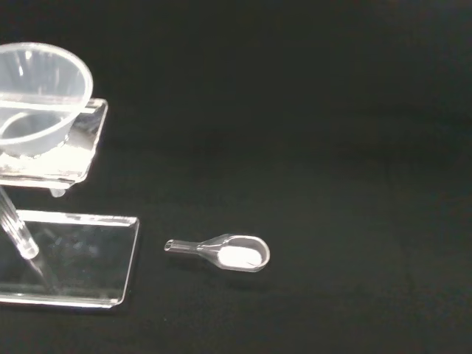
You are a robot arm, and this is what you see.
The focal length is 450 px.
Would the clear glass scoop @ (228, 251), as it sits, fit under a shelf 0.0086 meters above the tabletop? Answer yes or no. no
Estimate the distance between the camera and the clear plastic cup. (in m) 0.325
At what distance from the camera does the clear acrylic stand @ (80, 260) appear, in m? 0.452
